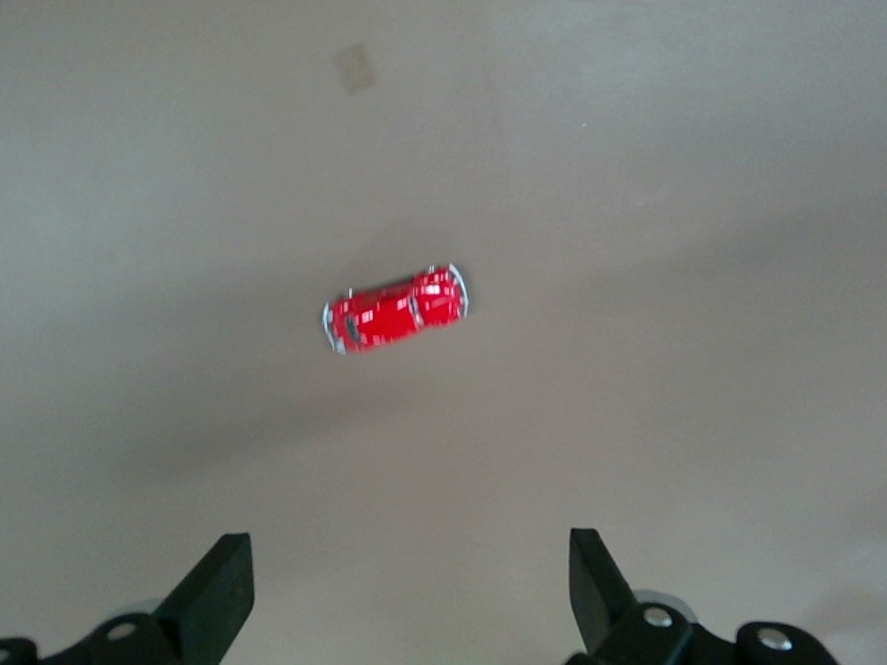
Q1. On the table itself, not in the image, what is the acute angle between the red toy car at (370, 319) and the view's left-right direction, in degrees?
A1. 20

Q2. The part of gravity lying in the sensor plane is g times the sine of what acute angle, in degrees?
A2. 18

